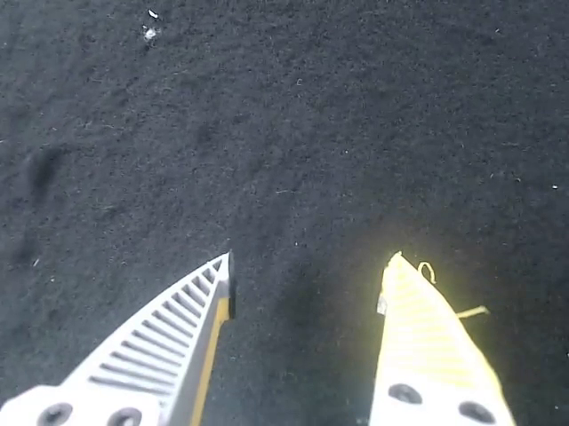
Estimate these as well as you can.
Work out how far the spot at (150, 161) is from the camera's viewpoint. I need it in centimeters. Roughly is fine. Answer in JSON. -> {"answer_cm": 18}
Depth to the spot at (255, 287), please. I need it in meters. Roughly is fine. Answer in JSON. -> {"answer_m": 0.16}
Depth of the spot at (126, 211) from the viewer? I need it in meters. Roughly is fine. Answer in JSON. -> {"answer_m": 0.17}
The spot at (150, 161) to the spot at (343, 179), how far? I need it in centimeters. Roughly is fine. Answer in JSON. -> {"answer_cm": 9}
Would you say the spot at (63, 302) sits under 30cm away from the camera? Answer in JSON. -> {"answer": true}
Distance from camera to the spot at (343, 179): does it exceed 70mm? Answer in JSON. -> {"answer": true}
